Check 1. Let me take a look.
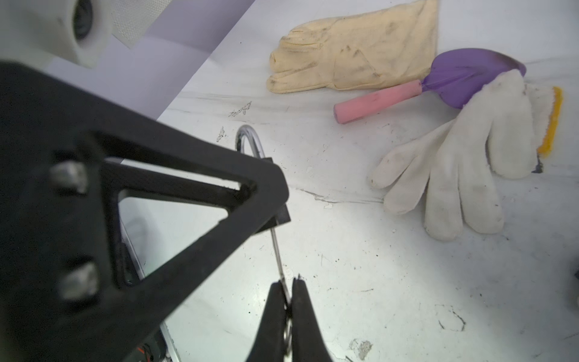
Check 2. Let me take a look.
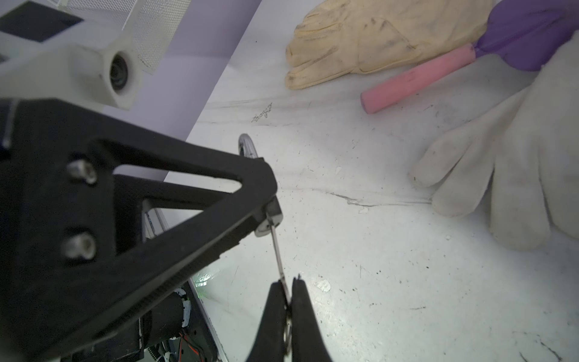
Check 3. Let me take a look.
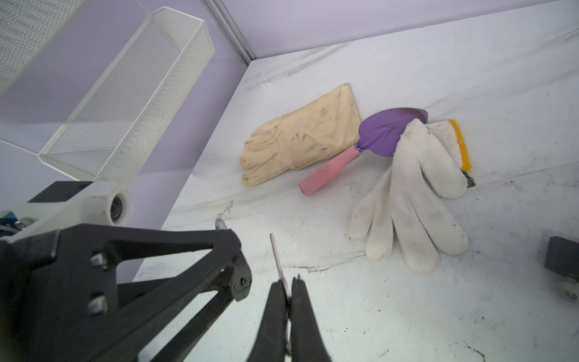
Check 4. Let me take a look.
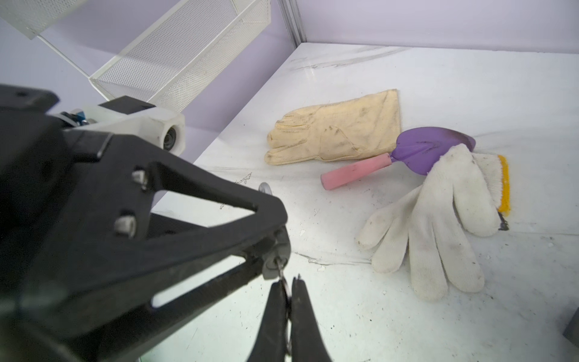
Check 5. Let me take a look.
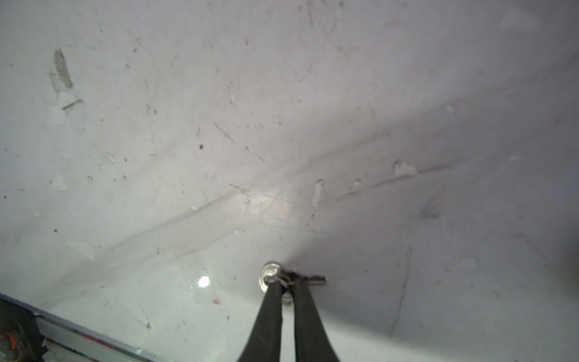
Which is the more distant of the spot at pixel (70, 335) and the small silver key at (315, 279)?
spot at pixel (70, 335)
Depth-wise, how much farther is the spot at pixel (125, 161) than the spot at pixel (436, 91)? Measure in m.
0.047
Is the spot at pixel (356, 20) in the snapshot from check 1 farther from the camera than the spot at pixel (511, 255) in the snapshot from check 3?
yep
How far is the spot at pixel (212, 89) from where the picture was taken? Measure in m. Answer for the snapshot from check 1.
0.407
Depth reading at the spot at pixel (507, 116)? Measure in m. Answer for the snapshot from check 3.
0.250
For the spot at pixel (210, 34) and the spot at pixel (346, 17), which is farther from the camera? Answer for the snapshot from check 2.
spot at pixel (210, 34)
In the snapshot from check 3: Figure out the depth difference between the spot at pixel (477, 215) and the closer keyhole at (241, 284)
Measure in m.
0.100
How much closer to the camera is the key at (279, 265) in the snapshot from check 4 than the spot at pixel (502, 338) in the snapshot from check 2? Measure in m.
0.053
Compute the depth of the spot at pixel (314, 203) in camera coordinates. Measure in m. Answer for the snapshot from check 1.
0.267
